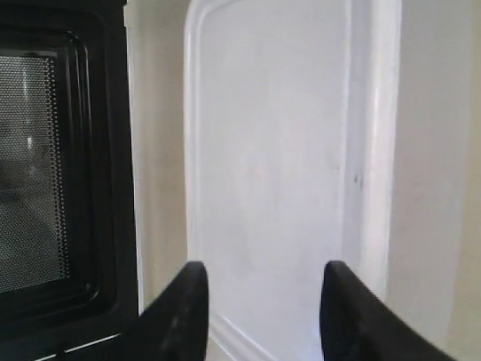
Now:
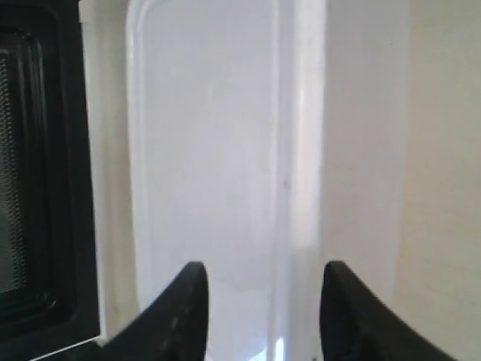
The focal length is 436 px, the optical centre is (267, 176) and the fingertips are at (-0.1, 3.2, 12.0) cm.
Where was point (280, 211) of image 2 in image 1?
[349, 206]
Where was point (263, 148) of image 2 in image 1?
[330, 147]
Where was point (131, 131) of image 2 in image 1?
[186, 129]
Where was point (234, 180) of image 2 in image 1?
[297, 178]
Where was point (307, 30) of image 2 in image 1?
[384, 31]
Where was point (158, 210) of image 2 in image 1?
[212, 205]
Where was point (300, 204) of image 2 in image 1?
[371, 201]
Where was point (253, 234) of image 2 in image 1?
[317, 230]
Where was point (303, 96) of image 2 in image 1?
[378, 95]
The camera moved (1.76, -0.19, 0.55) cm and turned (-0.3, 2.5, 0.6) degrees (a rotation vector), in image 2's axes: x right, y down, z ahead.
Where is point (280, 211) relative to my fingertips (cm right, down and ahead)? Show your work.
Same point in image 1: (349, 206)
Lens distortion: small
Corrected for the turn = (349, 206) rotated by (0.3, -2.5, -0.6) degrees = (330, 203)
Shift in x = 330 − 280 = 50 px
Pixels from centre = 330 − 267 = 63 px
Depth = (focal length × move right − pixels from centre × move ahead) ÷ shift = (436 × 1.76 − 63 × 0.55) ÷ 50 = (767.36 − 34.65) ÷ 50 = 732.71 ÷ 50 = 14.7 cm
Right of the camera = (x − centre x) × depth ÷ focal length = (280 − 267) × 14.7 ÷ 436 = 0.4 cm
Down from the camera = (y − centre y) × depth ÷ focal length = (211 − 176) × 14.7 ÷ 436 = 1.2 cm
Offset = (right, down, depth) − fingertips = (0.4, 1.2, 14.7) − (-0.1, 3.2, 12.0) = (0.5, -2.0, 2.7) cm
Between the fingers? no
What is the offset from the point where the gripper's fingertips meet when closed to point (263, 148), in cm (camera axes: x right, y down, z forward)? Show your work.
Same point in image 1: (330, 147)
Lens distortion: small
Corrected for the turn = (330, 147) rotated by (0.3, -2.5, -0.6) degrees = (310, 144)
Shift in x = 310 − 263 = 47 px
Pixels from centre = 310 − 267 = 43 px
Depth = (focal length × move right − pixels from centre × move ahead) ÷ shift = (436 × 1.76 − 43 × 0.55) ÷ 47 = (767.36 − 23.65) ÷ 47 = 743.71 ÷ 47 = 15.8 cm
Right of the camera = (x − centre x) × depth ÷ focal length = (263 − 267) × 15.8 ÷ 436 = -0.1 cm
Down from the camera = (y − centre y) × depth ÷ focal length = (148 − 176) × 15.8 ÷ 436 = -1.0 cm
Offset = (right, down, depth) − fingertips = (-0.1, -1.0, 15.8) − (-0.1, 3.2, 12.0) = (0.0, -4.2, 3.8) cm
Between the fingers? no
